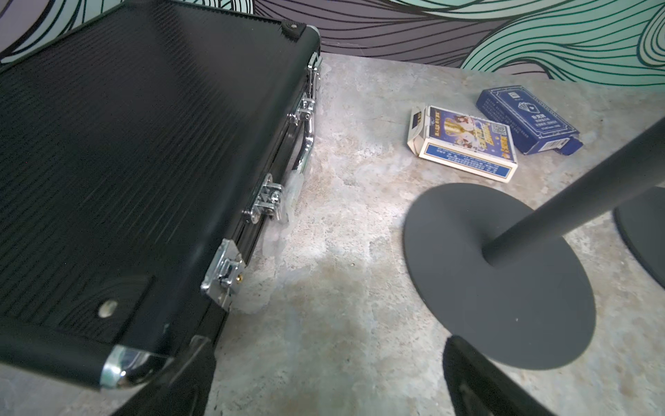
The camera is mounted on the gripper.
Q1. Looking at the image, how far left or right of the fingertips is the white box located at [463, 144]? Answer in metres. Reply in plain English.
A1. Compared with the fingertips, the white box located at [463, 144] sits off to the side by 0.133 metres right.

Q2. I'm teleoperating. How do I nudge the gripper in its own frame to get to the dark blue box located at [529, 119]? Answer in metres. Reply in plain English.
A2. Measured from the fingertips in the gripper frame, the dark blue box located at [529, 119] lies 0.222 metres right, 0.058 metres up and 0.210 metres forward.

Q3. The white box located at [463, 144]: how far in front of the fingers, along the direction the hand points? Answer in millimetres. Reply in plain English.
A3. Looking down the gripper's axis, the fingertips are behind the white box located at [463, 144] by 170 millimetres.

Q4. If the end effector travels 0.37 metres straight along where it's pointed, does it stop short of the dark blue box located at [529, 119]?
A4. No

